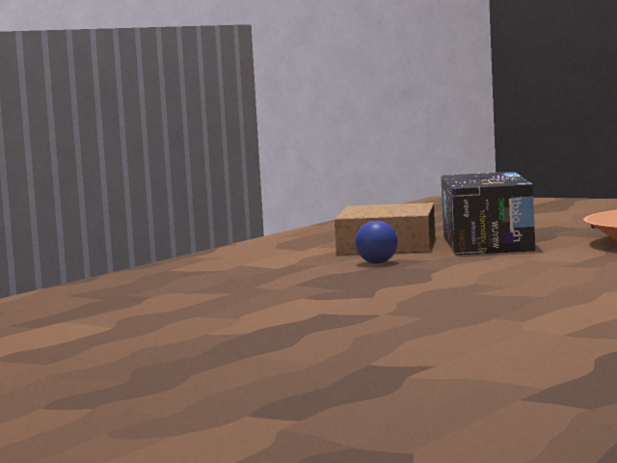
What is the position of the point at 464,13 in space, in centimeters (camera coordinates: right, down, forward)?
(50.2, -70.4, 454.9)

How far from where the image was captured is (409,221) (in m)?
1.367

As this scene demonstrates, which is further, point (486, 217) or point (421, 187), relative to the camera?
point (421, 187)

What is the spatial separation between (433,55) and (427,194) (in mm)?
443

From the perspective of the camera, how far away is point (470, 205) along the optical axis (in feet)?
4.372

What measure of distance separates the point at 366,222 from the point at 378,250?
0.270 feet

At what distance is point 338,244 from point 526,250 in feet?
0.598

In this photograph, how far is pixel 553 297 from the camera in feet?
3.592

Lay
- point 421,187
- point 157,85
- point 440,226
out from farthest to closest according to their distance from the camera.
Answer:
point 421,187 → point 157,85 → point 440,226

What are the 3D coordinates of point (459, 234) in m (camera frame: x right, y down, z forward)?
(0.143, 0.003, 1.336)

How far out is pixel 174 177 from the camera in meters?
1.878

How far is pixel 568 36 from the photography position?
1.949m

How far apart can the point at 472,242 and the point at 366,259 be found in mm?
107

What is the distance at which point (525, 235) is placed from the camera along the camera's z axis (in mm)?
1335

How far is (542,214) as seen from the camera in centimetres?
160.9

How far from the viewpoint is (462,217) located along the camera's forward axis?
52.52 inches

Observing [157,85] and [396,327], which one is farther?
[157,85]
